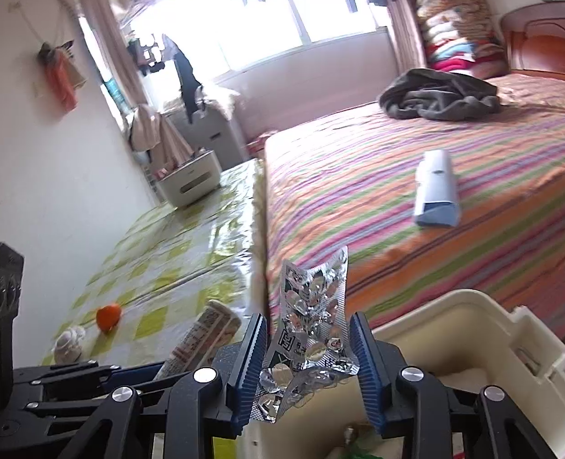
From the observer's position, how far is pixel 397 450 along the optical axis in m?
0.19

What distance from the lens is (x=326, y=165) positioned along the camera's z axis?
637 millimetres

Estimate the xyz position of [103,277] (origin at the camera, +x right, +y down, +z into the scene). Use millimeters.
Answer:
(-492, 118, 649)

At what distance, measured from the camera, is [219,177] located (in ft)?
2.88

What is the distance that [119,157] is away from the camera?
1418 millimetres

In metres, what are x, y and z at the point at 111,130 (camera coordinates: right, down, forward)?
(-1.032, -0.611, 1.391)

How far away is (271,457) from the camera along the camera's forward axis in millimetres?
154

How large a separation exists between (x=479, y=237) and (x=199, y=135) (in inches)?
81.55

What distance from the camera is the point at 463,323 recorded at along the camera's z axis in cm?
19.2

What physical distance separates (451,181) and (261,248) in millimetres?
318

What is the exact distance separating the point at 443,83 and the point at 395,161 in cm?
52.3

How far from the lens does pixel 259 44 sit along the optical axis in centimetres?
229.1

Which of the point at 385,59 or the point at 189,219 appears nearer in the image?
the point at 189,219

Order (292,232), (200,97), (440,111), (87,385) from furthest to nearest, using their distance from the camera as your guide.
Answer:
(200,97), (440,111), (292,232), (87,385)

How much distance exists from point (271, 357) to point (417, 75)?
100.6 cm

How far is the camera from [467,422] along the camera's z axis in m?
0.05

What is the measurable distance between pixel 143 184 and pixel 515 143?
1821 millimetres

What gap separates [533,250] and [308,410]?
0.34m

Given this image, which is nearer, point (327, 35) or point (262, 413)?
point (262, 413)

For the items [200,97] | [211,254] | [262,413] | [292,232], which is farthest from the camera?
[200,97]

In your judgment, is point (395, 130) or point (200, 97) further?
point (200, 97)

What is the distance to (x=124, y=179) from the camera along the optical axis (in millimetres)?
1418

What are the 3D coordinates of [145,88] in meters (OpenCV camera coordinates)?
(-0.955, -0.990, 1.605)
